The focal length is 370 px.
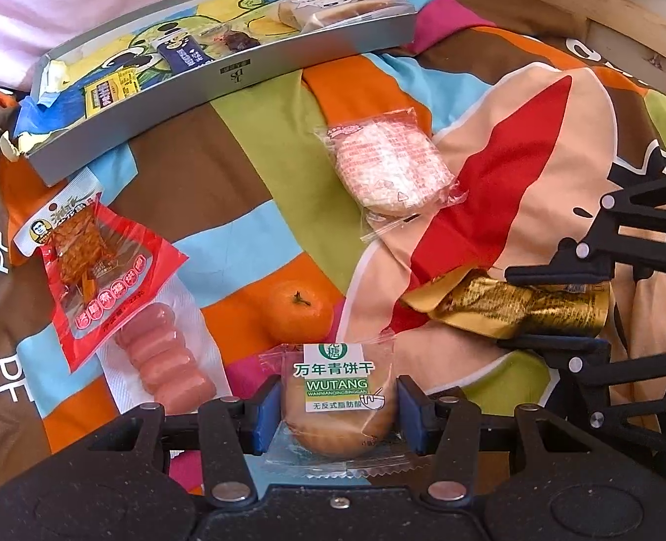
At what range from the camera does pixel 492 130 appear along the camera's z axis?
0.244 m

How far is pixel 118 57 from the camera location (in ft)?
1.013

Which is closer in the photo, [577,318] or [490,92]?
[577,318]

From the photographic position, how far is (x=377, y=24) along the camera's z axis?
26.5cm

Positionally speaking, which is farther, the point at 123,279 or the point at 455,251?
the point at 455,251

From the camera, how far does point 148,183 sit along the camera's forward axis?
224 millimetres

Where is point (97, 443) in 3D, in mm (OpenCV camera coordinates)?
(-58, 41, 69)

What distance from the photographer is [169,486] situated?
54mm

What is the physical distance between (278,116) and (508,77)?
0.194 meters

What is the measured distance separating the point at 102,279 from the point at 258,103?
0.165 metres

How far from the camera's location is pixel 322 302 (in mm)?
188

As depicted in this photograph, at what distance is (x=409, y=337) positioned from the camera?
0.175 meters

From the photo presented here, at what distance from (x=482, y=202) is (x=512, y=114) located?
89mm

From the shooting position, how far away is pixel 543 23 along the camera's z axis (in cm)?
29.8

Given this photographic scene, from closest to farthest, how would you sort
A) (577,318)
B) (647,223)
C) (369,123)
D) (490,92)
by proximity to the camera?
(647,223) < (577,318) < (369,123) < (490,92)

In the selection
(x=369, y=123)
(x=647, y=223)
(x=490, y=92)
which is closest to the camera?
(x=647, y=223)

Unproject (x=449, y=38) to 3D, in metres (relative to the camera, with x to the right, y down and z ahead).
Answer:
(0.113, -0.233, 0.301)

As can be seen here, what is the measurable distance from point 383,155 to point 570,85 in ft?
0.608

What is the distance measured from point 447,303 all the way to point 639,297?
12.4cm

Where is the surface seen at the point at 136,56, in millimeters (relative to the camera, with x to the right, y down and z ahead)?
(-209, -233, 305)

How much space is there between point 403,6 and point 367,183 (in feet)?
0.631

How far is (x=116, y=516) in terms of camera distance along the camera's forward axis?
0.043 meters

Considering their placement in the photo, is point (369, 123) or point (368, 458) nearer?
point (368, 458)
